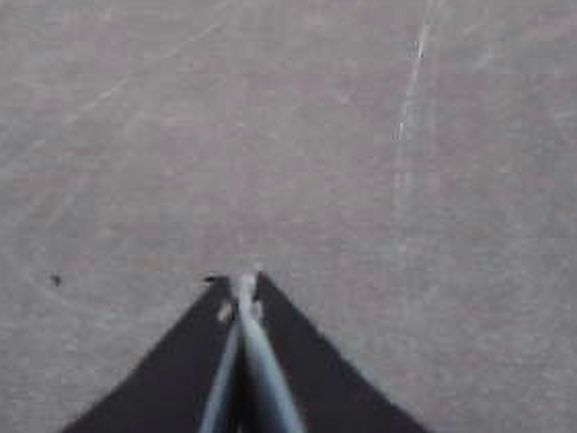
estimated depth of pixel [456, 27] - 44.6 cm
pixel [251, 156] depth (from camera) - 36.9 cm
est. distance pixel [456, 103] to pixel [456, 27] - 7.0 cm
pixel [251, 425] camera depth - 11.7 cm
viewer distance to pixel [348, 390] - 9.7 cm
